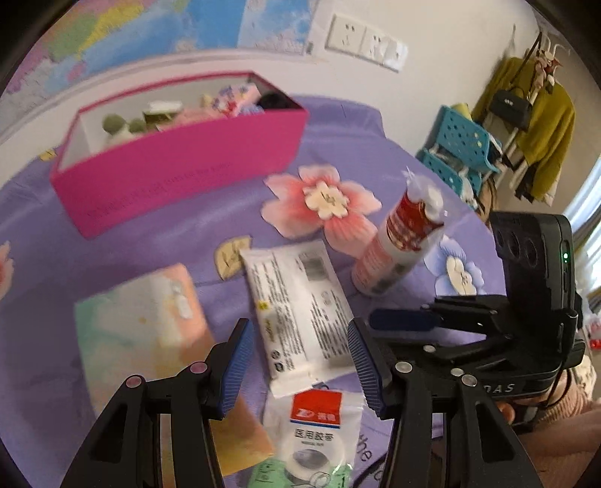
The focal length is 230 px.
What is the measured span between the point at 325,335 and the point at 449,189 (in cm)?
43.7

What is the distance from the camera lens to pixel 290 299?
0.602 feet

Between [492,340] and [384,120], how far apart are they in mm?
661

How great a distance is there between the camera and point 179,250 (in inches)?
7.76

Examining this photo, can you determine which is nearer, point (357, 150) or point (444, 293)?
point (444, 293)

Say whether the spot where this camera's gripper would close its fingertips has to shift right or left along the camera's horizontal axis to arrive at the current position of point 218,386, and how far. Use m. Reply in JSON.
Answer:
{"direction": "left", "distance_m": 0.028}

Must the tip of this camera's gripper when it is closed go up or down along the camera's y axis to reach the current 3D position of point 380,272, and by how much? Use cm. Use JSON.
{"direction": "up", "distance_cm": 2.8}

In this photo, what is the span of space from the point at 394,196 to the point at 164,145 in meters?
0.314

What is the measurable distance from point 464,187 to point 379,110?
0.470m

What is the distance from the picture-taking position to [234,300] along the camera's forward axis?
18.3 cm

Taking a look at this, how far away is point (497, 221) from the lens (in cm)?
12.6

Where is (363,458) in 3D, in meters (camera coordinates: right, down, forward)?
(0.048, 0.153, 0.128)

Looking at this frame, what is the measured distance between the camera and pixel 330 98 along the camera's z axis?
42.0cm

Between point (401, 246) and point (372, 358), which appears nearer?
point (372, 358)

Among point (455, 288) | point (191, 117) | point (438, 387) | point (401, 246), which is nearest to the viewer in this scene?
point (438, 387)

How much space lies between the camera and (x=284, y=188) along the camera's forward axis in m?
0.280

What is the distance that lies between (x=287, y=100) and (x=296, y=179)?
111 mm

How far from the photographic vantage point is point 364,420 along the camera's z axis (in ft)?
0.487

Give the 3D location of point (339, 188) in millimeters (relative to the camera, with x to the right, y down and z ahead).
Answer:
(53, -103, 304)

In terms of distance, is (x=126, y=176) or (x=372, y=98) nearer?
(x=126, y=176)

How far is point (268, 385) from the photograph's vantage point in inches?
5.95

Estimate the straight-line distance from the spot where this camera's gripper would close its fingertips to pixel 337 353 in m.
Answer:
0.057

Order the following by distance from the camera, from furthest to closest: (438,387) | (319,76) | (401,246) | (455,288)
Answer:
(319,76), (455,288), (401,246), (438,387)

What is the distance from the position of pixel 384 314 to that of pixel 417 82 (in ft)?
2.318

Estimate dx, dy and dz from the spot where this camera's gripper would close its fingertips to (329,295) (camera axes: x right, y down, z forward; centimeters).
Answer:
(2.4, -0.7, 6.5)

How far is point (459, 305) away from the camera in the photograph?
16.8cm

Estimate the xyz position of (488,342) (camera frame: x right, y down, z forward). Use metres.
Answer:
(0.122, 0.052, 0.108)
